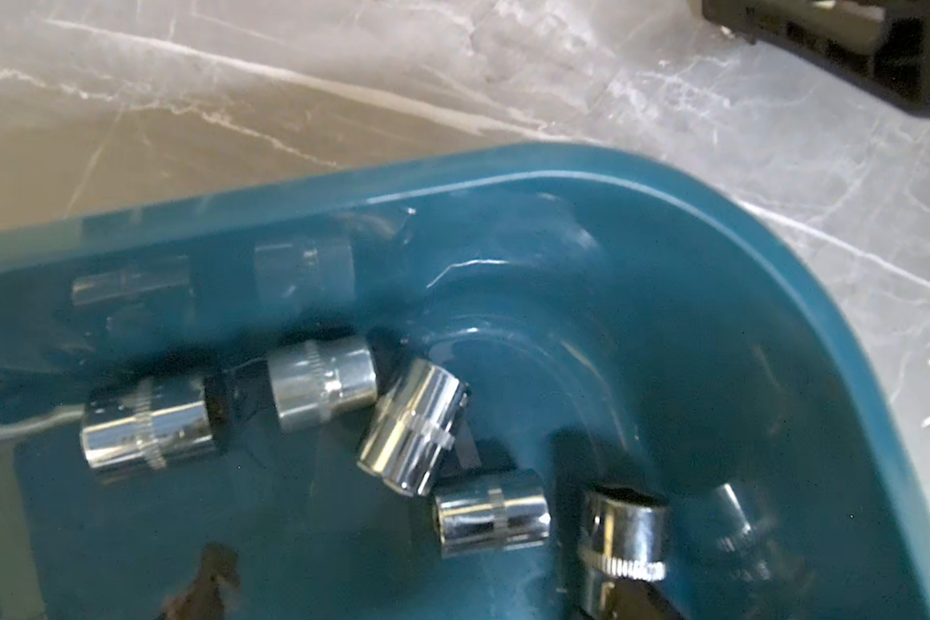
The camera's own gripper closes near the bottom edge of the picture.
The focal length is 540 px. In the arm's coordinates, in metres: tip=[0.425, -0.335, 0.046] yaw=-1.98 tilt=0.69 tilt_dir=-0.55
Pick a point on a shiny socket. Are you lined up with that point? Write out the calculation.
Shiny socket: at (405, 443)
Going straight down, the gripper lands at: (396, 564)
Offset right in the image ≈ 0.001 m
Offset up in the image ≈ 0.026 m
Image right, in the arm's axes = (cos(yaw), sin(yaw)) = (cos(-1.98), sin(-1.98)) = (-0.398, -0.917)
Image up, in the arm's axes = (-sin(yaw), cos(yaw)) = (0.917, -0.398)
Move = offset right × image right + offset up × image up = 0.001 × (-0.398, -0.917) + 0.026 × (0.917, -0.398) = (0.023, -0.011) m
Goal = tip + move = (0.425, -0.335) + (0.023, -0.011) = (0.448, -0.346) m
Distance to move = √(0.023² + (-0.011)²) = 0.025 m
Lined up (within 0.02 m)? 0.025 ≥ 0.02, so no
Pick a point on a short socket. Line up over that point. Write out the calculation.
Short socket: at (320, 373)
Going straight down, the gripper lands at: (396, 564)
Offset right in the image ≈ -0.018 m
Offset up in the image ≈ 0.040 m
Image right, in the arm's axes = (cos(yaw), sin(yaw)) = (cos(-1.98), sin(-1.98)) = (-0.398, -0.917)
Image up, in the arm's axes = (-sin(yaw), cos(yaw)) = (0.917, -0.398)
Move = offset right × image right + offset up × image up = -0.018 × (-0.398, -0.917) + 0.040 × (0.917, -0.398) = (0.044, 0.001) m
Goal = tip + move = (0.425, -0.335) + (0.044, 0.001) = (0.469, -0.334) m
Distance to move = √(0.044² + 0.001²) = 0.044 m
Lined up before the move (within 0.02 m)? 0.044 ≥ 0.02, so no
